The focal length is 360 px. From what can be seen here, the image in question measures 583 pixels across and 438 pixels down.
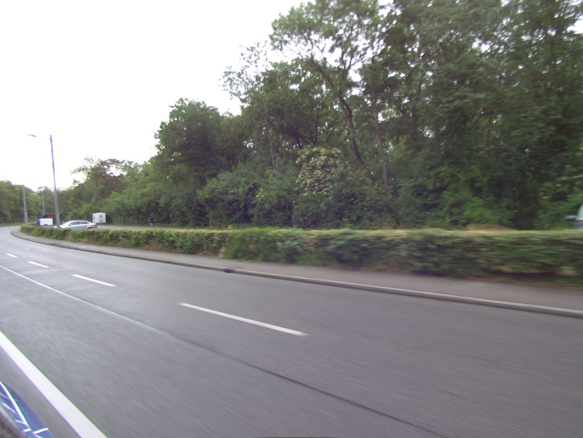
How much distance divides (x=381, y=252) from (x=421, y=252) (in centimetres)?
114

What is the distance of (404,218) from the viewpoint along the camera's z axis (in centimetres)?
2245

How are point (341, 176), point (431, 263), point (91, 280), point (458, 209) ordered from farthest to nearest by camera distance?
point (341, 176) → point (458, 209) → point (91, 280) → point (431, 263)

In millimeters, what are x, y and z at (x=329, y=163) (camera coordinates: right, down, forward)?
(2844, -3982, 26849)

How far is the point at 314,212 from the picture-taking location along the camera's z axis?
26444 mm

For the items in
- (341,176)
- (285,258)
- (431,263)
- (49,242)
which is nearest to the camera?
(431,263)

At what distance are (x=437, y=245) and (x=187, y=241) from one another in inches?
432

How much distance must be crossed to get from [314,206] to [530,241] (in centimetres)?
1973

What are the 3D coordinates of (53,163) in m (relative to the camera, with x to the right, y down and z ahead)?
(-21.33, -4.83, 33.10)

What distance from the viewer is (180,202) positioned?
157ft

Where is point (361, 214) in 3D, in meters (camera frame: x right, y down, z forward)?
(4.71, -0.31, 24.24)

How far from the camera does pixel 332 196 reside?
81.8 ft

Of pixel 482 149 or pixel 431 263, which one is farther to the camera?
pixel 482 149

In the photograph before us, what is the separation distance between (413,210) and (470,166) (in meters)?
4.07

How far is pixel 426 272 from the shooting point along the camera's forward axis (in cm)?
826

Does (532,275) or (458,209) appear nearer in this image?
(532,275)

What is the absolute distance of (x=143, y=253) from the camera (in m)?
17.2

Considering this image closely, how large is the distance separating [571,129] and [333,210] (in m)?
14.6

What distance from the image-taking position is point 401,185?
2684 centimetres

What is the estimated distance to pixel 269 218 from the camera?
3157 centimetres

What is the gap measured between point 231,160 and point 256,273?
4198cm

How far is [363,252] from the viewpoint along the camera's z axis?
9414 mm

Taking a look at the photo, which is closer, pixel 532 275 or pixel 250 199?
pixel 532 275
